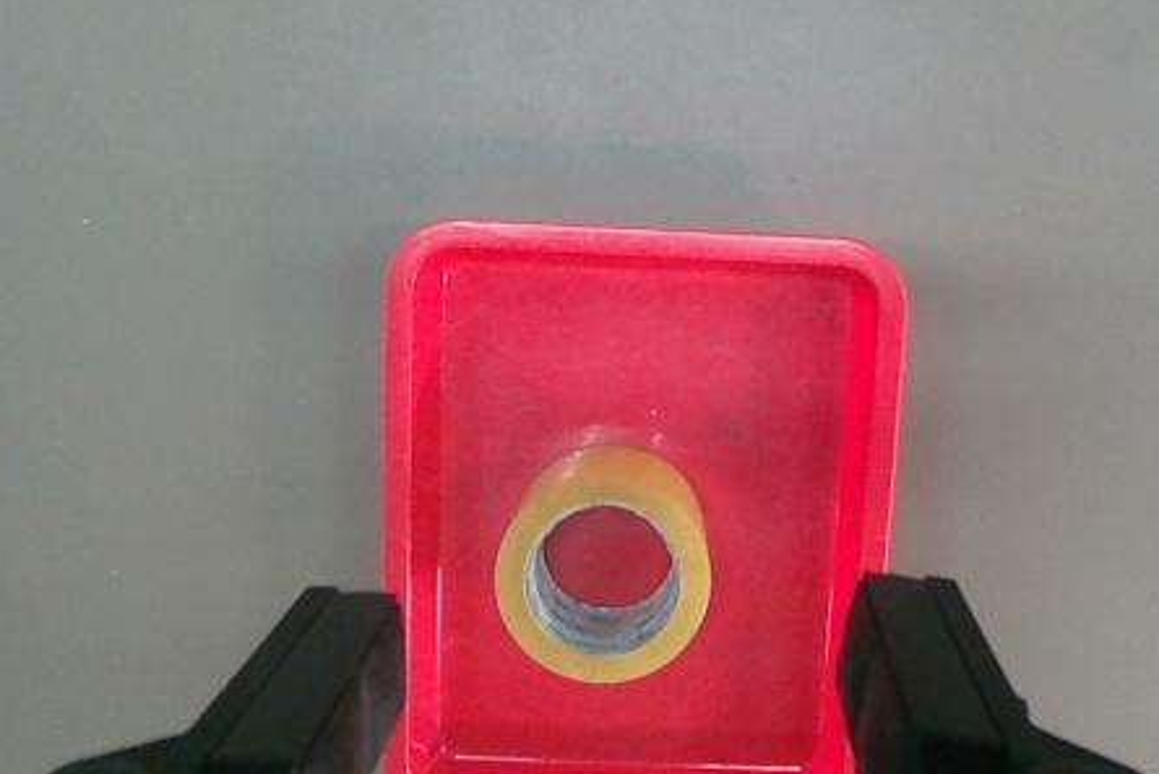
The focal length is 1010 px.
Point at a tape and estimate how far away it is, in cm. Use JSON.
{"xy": [579, 642], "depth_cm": 51.9}
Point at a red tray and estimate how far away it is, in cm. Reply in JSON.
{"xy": [725, 363], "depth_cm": 54.5}
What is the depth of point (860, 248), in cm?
51.1
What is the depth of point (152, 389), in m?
0.545
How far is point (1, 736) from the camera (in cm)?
57.0
